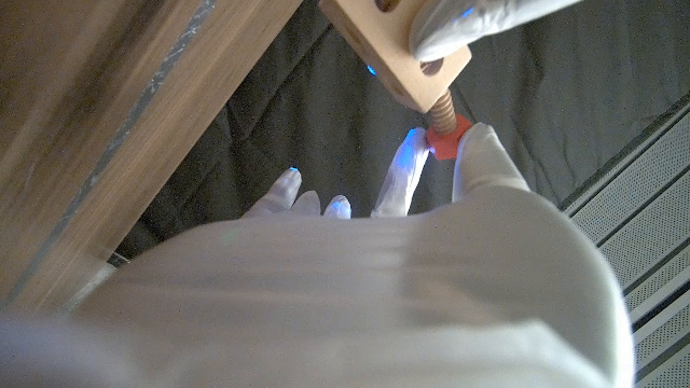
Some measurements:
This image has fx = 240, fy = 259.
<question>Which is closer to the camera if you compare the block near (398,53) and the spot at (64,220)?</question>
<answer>the block near (398,53)</answer>
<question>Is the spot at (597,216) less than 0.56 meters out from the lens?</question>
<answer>no</answer>
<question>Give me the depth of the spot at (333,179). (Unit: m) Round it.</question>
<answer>0.52 meters</answer>
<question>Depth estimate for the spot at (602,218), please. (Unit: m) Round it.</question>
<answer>1.23 meters</answer>
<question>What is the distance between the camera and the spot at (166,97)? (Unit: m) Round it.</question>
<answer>0.23 meters</answer>
